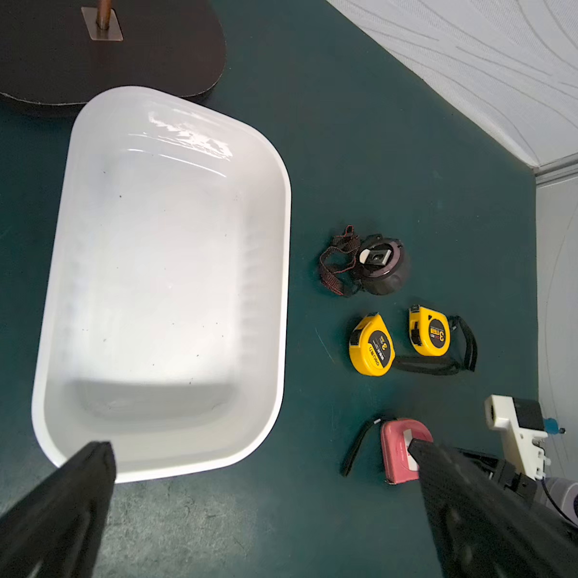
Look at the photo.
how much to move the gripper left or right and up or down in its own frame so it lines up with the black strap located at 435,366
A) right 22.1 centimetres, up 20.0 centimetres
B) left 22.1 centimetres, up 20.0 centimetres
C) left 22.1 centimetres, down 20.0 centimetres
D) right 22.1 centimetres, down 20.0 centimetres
D
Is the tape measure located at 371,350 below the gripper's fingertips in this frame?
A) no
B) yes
A
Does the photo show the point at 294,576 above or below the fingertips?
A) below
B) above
A
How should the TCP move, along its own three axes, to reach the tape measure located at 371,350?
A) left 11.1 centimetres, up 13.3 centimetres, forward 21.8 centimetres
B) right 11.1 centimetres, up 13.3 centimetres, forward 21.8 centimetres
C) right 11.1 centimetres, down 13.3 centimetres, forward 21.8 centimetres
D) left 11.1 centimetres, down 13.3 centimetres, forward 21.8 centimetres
C
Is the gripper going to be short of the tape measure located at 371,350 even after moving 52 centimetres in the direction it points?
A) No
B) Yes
A
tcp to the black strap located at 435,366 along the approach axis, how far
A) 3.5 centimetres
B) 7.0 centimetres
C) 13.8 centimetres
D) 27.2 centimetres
D
